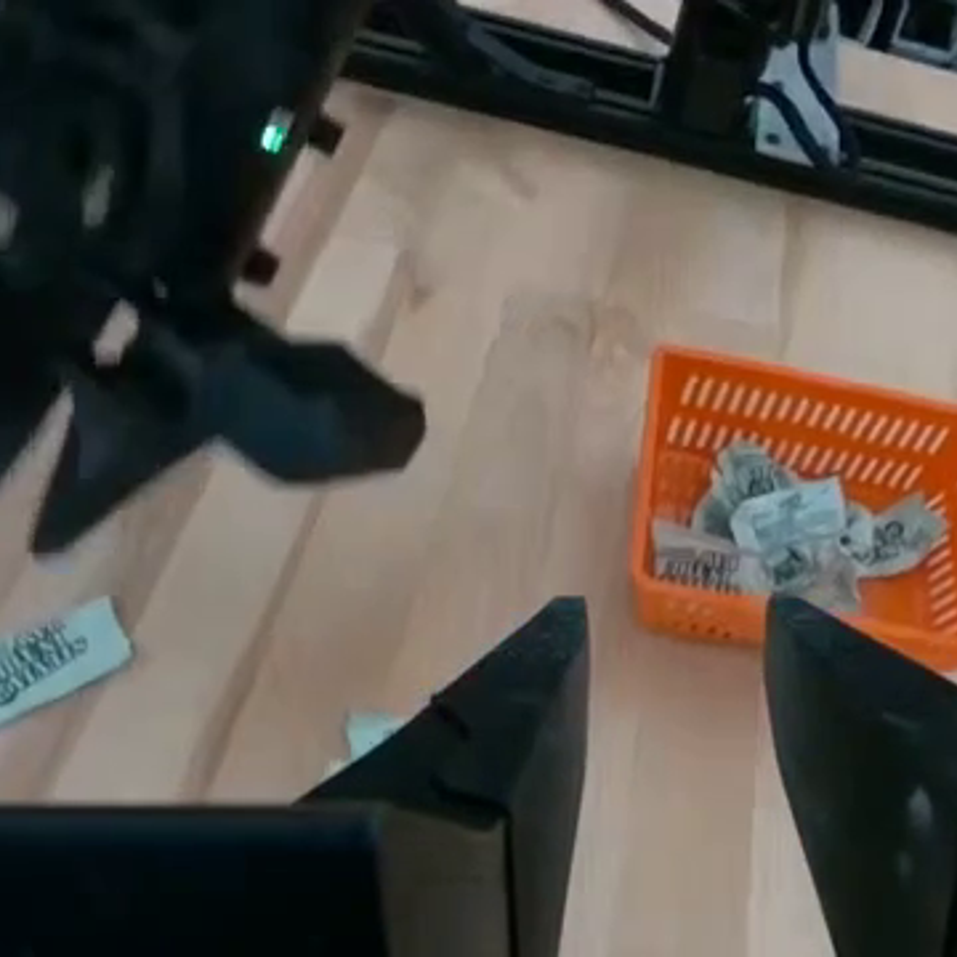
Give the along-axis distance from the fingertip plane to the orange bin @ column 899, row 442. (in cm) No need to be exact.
26
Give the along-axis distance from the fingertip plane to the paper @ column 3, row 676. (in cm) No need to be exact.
15
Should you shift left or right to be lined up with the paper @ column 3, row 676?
left
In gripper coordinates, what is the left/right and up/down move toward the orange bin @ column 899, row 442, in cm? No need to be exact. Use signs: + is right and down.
12, 6
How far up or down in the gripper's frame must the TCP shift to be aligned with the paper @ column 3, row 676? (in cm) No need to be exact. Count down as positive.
11
